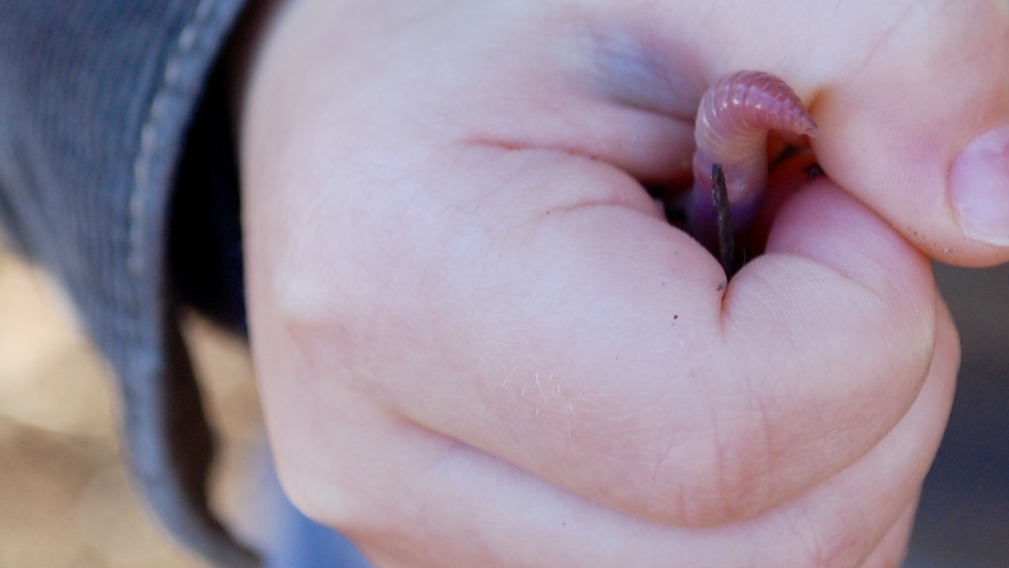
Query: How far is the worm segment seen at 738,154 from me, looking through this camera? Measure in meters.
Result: 0.147 meters.
